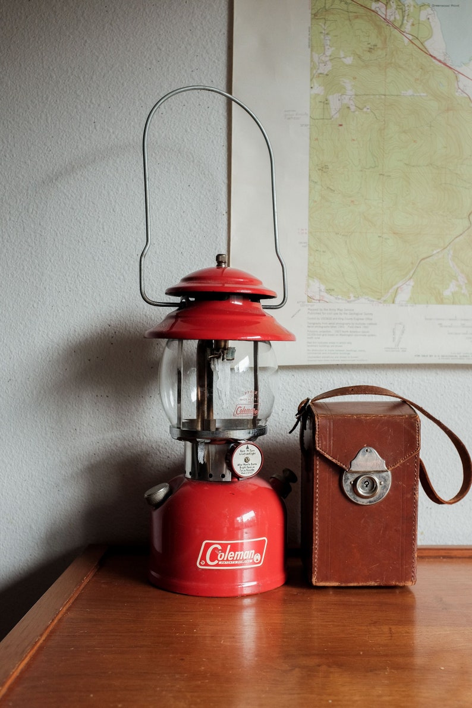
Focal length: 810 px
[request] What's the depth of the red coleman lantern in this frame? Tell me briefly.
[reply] Its depth is about 73.9 centimetres.
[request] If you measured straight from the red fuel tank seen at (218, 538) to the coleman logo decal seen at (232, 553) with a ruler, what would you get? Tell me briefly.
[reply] About 1.9 centimetres.
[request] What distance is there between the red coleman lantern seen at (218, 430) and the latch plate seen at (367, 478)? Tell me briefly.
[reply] My estimate is 14.2 centimetres.
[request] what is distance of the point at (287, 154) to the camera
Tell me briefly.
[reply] Approximately 83.2 centimetres.
